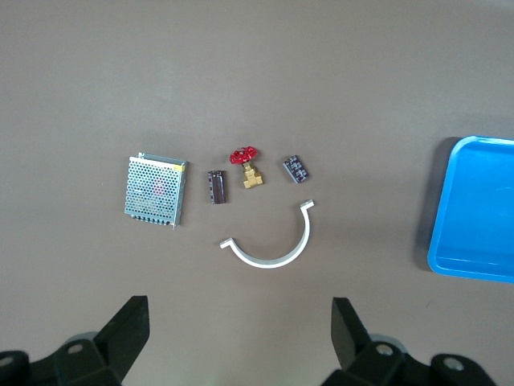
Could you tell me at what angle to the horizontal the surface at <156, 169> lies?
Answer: 6°.
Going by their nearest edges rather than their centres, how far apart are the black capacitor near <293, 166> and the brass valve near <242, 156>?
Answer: 4.5 centimeters.
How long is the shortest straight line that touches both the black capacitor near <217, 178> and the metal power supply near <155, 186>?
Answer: 3.9 centimeters.
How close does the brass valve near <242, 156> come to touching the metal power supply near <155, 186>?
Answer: 8.0 centimeters.
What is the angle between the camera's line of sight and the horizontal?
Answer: 80°.
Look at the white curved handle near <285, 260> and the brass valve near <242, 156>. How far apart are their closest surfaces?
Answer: 7.7 centimeters.
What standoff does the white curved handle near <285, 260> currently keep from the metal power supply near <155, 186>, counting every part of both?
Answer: 9.1 centimeters.
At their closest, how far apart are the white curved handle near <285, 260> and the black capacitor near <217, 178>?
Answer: 7.1 centimeters.
